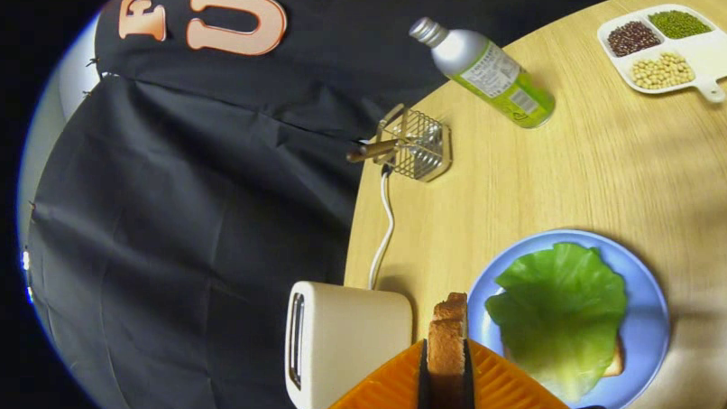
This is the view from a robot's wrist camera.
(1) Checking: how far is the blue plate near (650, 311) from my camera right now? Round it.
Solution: The blue plate near (650, 311) is at a depth of 12 centimetres.
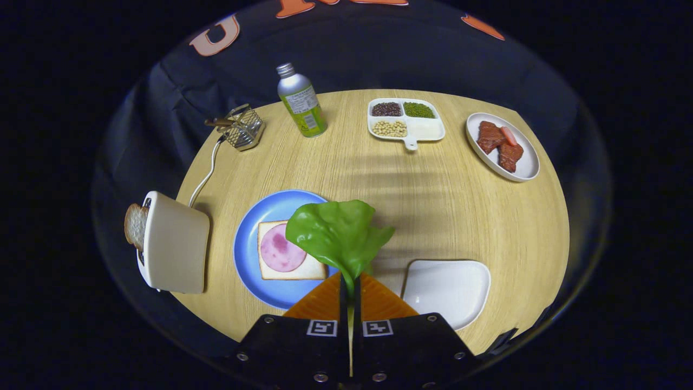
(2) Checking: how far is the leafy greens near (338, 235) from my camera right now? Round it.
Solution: The leafy greens near (338, 235) is at a depth of 14 centimetres.
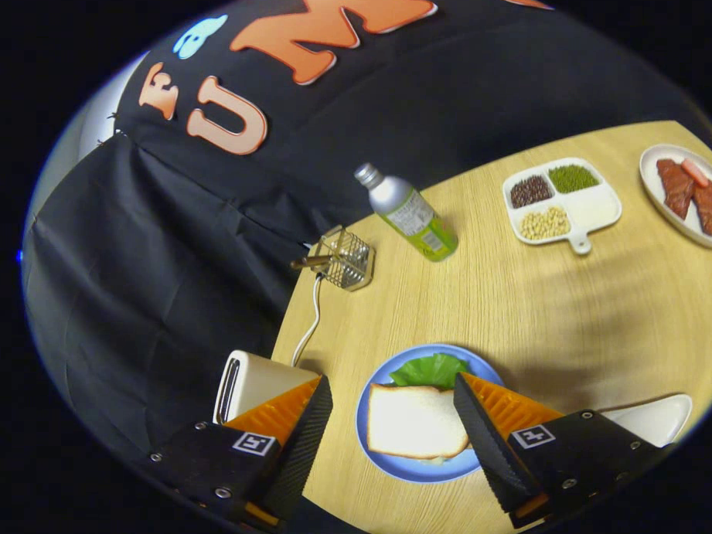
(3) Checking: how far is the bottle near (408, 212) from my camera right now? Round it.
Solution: The bottle near (408, 212) is at a depth of 32 centimetres.
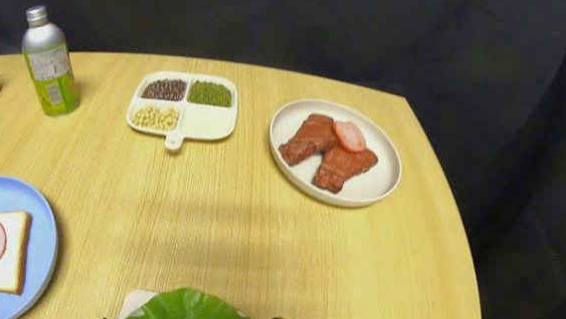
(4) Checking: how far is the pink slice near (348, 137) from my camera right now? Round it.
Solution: The pink slice near (348, 137) is at a depth of 48 centimetres.
